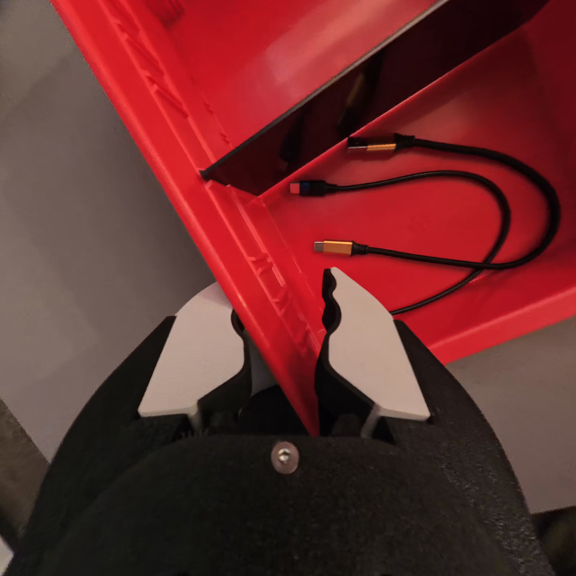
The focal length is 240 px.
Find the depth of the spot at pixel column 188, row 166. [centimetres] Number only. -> 10.7
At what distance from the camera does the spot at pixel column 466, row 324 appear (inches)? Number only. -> 5.6
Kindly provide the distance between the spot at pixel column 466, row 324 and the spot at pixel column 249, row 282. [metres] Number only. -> 0.130
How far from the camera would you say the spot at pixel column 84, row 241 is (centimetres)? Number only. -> 21.8
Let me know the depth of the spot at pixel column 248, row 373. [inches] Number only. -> 2.9
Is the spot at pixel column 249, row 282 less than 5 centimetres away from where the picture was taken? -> No
